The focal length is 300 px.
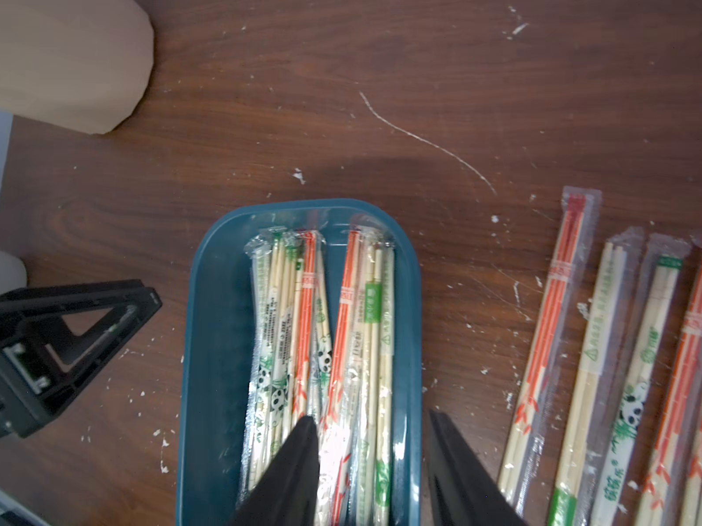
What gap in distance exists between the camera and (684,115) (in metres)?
0.195

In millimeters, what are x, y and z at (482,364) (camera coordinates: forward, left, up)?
(212, -95, -68)

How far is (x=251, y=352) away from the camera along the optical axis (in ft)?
0.886

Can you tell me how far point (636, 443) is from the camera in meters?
0.179

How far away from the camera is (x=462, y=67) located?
0.249 m

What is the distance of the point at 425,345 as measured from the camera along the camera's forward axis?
22.6cm

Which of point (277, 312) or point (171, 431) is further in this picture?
point (171, 431)

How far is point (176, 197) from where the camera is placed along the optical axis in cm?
33.3

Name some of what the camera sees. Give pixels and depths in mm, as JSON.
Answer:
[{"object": "paired disposable chopsticks", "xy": [323, 319], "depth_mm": 248}, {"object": "storage box", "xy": [219, 364], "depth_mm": 242}]

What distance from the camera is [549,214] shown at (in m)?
0.212

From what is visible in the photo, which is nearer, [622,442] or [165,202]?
[622,442]

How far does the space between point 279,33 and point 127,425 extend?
41.6 cm

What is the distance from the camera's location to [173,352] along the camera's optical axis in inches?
11.95

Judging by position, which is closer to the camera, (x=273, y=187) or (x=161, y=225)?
(x=273, y=187)

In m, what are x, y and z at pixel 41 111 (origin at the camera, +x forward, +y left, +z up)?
(0.300, 0.307, 0.140)

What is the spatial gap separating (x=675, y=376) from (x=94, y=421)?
1.663 feet

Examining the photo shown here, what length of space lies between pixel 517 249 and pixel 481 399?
0.104 m

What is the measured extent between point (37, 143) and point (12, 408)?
0.446 meters
